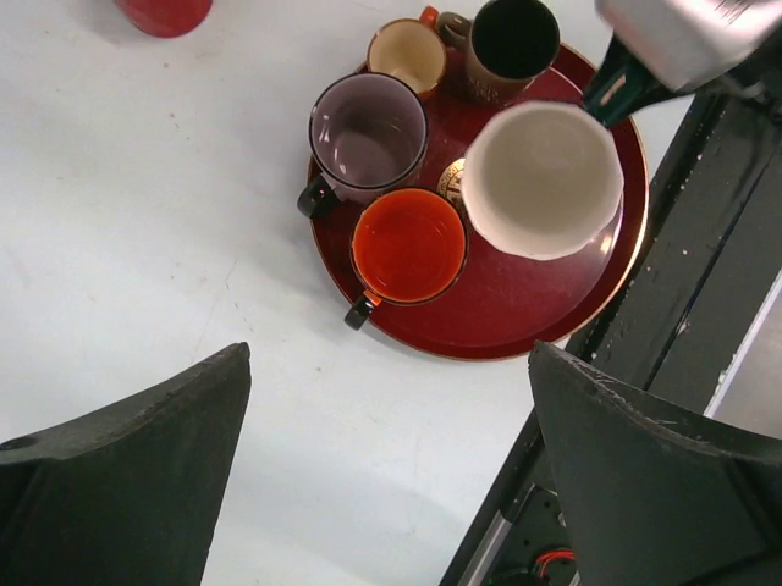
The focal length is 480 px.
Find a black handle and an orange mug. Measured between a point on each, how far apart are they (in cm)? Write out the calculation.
Black handle: at (319, 200), depth ≈ 37.3 cm
Orange mug: at (406, 49), depth ≈ 39.5 cm
Offset in the image plane ≈ 14.8 cm
Depth offset = 39.5 - 37.3 = 2.2 cm
Total distance = √(offset in the image plane² + depth offset²) = √(14.8² + 2.2²) = 15.0 cm
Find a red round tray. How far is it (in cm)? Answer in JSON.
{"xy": [508, 302], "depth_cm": 44.3}
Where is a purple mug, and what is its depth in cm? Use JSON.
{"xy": [368, 119], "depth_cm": 42.0}
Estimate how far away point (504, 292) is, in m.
0.443
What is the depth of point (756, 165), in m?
0.447
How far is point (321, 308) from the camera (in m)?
0.444
